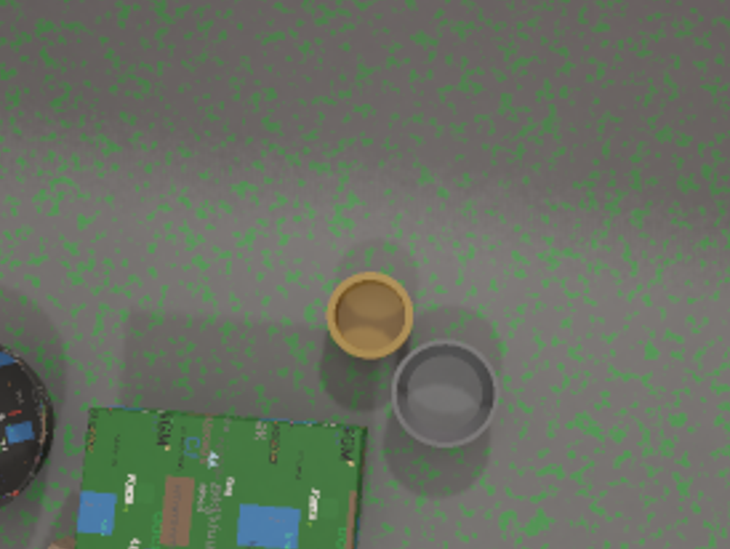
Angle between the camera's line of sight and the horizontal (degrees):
82
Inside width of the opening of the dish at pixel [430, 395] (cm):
6
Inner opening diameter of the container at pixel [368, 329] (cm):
4
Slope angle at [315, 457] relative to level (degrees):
0
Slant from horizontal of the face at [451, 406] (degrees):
0
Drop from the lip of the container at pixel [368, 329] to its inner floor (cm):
2
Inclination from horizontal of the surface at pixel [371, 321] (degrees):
0
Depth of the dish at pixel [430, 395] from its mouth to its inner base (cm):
2
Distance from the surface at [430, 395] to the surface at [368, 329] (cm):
6
